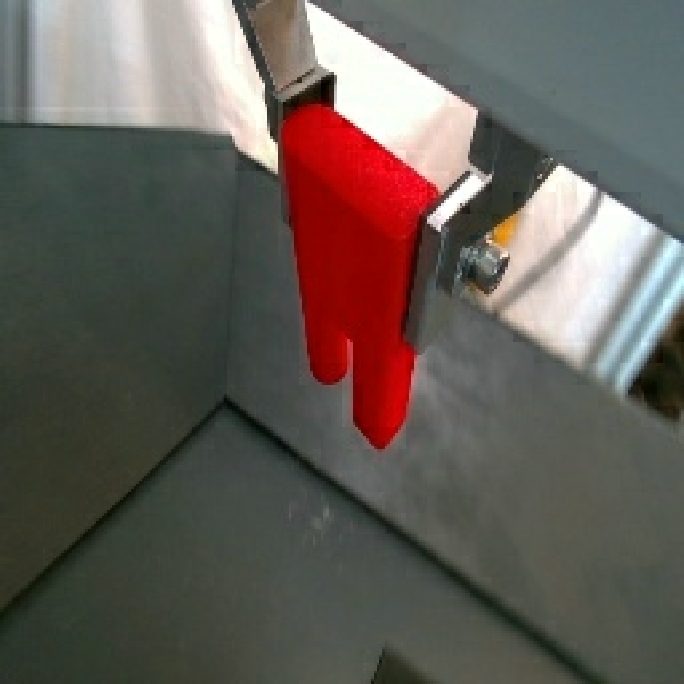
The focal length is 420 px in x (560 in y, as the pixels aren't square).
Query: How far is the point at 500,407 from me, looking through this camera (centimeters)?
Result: 42.9
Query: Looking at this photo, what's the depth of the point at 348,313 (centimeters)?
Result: 14.2
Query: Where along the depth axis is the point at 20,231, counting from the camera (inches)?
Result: 10.6
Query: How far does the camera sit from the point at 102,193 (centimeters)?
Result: 32.9
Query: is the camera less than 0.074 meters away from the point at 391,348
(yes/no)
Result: No.
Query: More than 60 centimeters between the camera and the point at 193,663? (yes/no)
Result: No.
